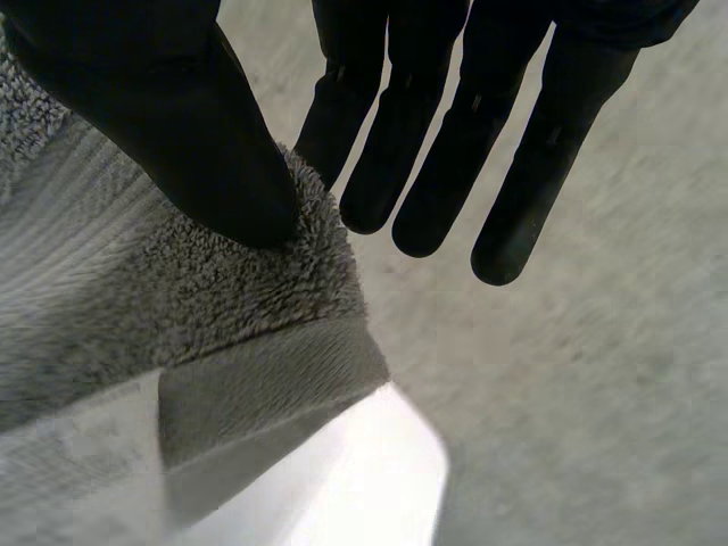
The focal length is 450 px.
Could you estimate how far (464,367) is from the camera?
0.580 metres

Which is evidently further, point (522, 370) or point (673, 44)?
point (522, 370)

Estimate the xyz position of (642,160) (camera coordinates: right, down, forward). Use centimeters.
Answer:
(30.0, -11.5, 47.2)

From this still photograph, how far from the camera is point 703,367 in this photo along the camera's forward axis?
0.487 metres

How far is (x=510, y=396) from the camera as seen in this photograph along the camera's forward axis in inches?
22.32

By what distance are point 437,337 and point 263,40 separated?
456 mm

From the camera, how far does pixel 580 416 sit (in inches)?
21.33

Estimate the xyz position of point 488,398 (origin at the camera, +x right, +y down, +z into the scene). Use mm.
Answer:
(166, 167, 576)

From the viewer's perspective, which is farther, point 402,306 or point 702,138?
point 402,306

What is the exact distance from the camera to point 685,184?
1.517ft

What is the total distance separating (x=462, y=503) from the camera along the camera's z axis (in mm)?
617

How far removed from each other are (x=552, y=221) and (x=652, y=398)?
235 mm

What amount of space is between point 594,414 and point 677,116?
1.128 feet

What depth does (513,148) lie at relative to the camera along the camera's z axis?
0.513m

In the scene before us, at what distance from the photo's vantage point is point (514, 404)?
0.566 m

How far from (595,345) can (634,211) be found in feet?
0.521

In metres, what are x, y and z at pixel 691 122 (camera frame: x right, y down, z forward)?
(0.336, -0.149, 0.450)

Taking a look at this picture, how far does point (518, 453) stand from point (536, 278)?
232 millimetres

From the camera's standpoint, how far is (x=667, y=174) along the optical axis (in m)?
0.466

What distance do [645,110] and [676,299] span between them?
0.205 metres
